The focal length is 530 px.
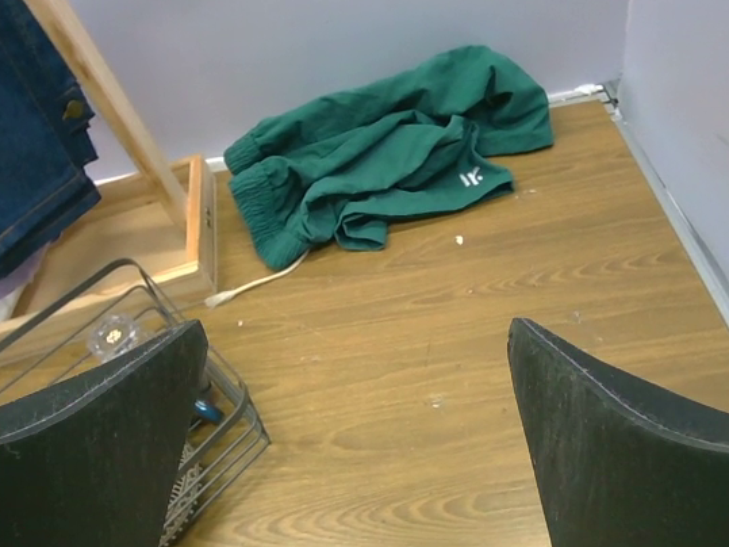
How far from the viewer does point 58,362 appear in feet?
2.066

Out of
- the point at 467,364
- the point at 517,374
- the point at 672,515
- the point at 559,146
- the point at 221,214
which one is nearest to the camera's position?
the point at 672,515

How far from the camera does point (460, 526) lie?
1.378 feet

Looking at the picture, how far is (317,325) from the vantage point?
1.897 ft

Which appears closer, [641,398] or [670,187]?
[641,398]

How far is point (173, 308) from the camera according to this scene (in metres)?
0.631

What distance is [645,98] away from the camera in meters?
0.673

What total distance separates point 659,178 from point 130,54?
0.707 meters

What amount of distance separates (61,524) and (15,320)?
636mm

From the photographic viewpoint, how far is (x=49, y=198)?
0.563 meters

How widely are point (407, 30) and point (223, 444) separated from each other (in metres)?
0.548

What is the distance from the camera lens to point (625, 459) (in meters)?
0.078

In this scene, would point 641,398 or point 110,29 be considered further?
point 110,29

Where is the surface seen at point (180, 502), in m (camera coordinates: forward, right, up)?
(0.437, -0.150, -0.187)

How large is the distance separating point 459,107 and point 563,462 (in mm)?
591

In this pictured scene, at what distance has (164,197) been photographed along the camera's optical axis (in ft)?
2.080

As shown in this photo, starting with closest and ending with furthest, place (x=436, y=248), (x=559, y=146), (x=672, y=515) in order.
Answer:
(x=672, y=515) → (x=436, y=248) → (x=559, y=146)

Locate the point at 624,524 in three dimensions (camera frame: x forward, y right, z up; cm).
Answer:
(7.9, 3.9, -3.8)

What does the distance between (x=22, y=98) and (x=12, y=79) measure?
1.9cm

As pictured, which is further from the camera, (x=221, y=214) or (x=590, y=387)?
(x=221, y=214)

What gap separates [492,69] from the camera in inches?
24.63

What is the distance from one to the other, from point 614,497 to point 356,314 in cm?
49.6

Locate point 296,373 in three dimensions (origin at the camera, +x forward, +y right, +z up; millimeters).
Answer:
(546, -69, -101)
